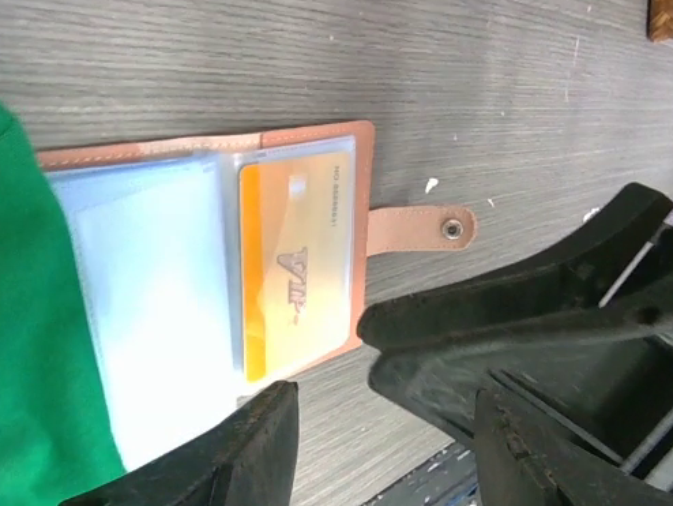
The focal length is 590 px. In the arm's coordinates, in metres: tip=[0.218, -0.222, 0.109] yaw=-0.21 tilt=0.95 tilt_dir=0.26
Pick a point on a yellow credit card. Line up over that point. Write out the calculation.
Yellow credit card: pixel (294, 188)
Going straight down, the gripper lands at: (186, 298)
Gap right in the image: about 0.051 m
Gap up in the image: about 0.025 m
Image right, in the arm's axes = (cos(yaw), sin(yaw)) = (cos(-0.21), sin(-0.21)) = (0.978, -0.208)
Image up, in the arm's axes = (-sin(yaw), cos(yaw)) = (0.208, 0.978)
Move = gap right * image right + gap up * image up = 0.051 * (0.978, -0.208) + 0.025 * (0.208, 0.978) = (0.055, 0.014) m
Goal = tip + move = (0.218, -0.222) + (0.055, 0.014) = (0.273, -0.208) m
Distance to move = sqrt(0.055^2 + 0.014^2) = 0.057 m
Lined up to begin with (within 0.02 m)? 0.057 >= 0.02, so no
